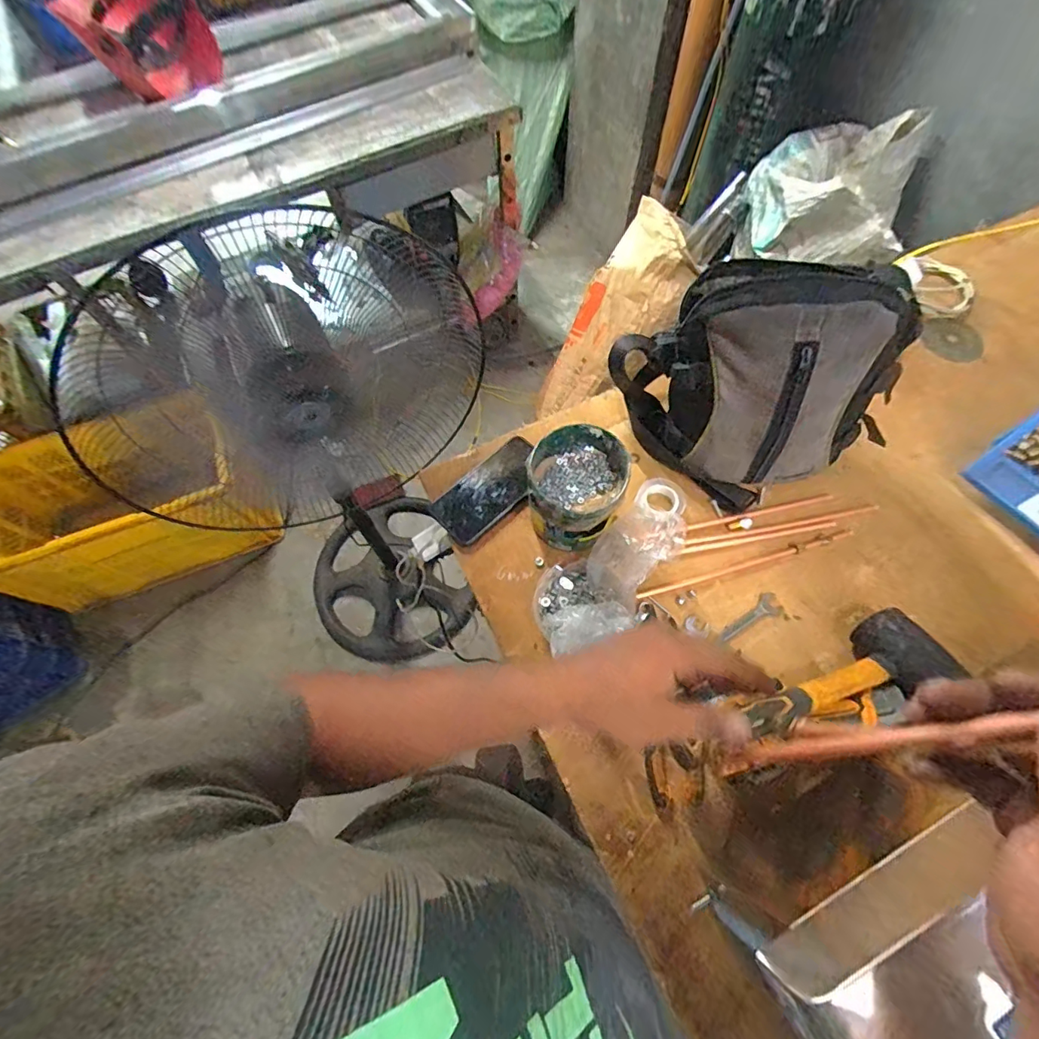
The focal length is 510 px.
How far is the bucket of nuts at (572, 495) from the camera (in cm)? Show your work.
Edge pixels: (578, 423), (578, 551)
Actual span across the view ≈ 15.5 cm
Span in the image = 551 − 423 = 128 px
Distance = focal length × actual span / span in the image = 510 × 15.5 / 128 = 61.8 cm
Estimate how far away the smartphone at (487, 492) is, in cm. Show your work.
Edge pixels: (439, 524), (533, 447)
Actual span across the view ≈ 16.5 cm
Span in the image = √((533 − 439)² + (524 − 447)²) = 122 px
Distance = focal length × actual span / span in the image = 510 × 16.5 / 122 = 69.0 cm
